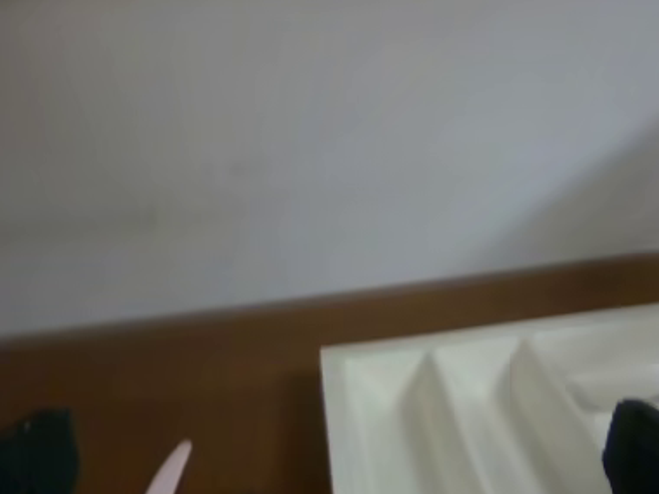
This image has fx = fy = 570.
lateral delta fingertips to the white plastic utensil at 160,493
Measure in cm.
About 13.9 centimeters to the left, I think.
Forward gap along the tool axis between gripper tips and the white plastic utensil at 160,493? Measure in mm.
I'd say 220 millimeters.
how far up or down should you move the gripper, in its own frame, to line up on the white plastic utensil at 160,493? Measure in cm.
It's 28.7 centimeters down.
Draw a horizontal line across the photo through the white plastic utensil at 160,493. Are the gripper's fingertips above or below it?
In the photo, the gripper's fingertips are above the white plastic utensil at 160,493.
